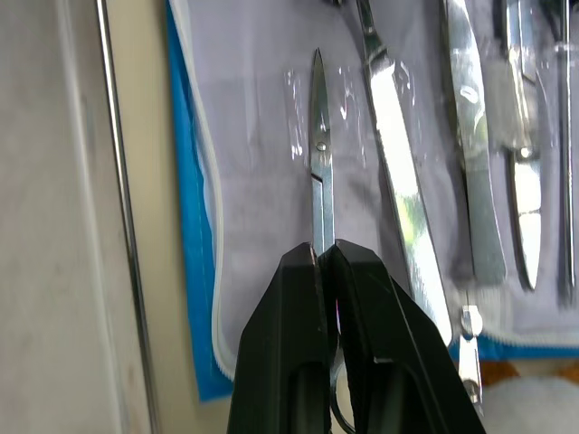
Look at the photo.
Order point x=266, y=26 and point x=22, y=287 by distance to the camera: which is closest?
1) point x=266, y=26 2) point x=22, y=287
1)
How far does the camera sit from point x=146, y=316?
1) 13.9 cm 2) 6.6 cm
1)
How far off is point x=460, y=107 from whoever took this picture?
1) 12.0 cm 2) 6.7 cm
1)
i need the depth for point x=479, y=36
1) 12.1 cm 2) 25.0 cm
1)
Estimate the camera's range to point x=515, y=324.
1) 12.2 cm 2) 36.8 cm 3) 21.2 cm
1)
Could you tell me how far apart point x=515, y=324 and point x=479, y=36 really are?
1) 6.3 cm 2) 3.9 cm 3) 10.0 cm 4) 2.5 cm
3)
How far into the scene is point x=543, y=15, counting from the camera?
1) 4.2 cm 2) 12.0 cm 3) 5.9 cm 4) 8.4 cm
2)
